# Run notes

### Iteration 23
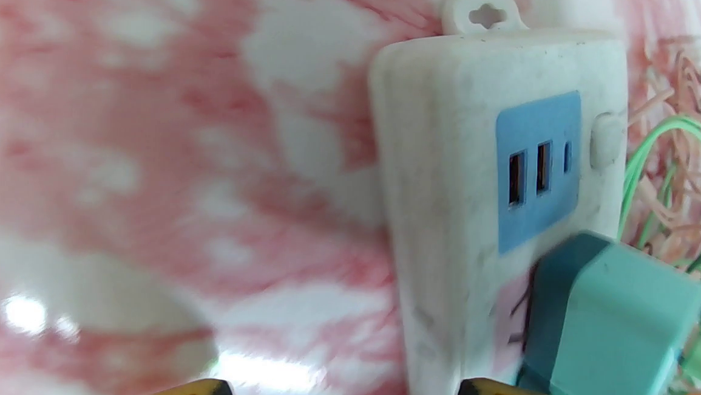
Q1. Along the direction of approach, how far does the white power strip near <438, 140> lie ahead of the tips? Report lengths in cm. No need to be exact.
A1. 1

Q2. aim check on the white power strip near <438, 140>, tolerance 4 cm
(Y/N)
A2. N

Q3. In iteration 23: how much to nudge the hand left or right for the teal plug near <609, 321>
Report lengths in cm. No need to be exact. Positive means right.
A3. 6


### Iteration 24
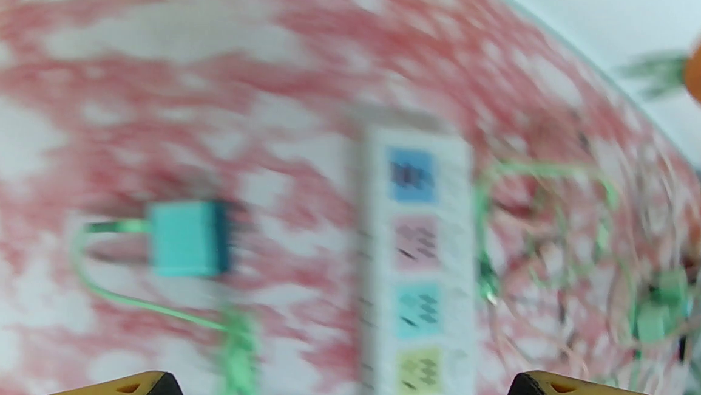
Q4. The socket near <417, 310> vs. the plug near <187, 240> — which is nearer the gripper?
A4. plug

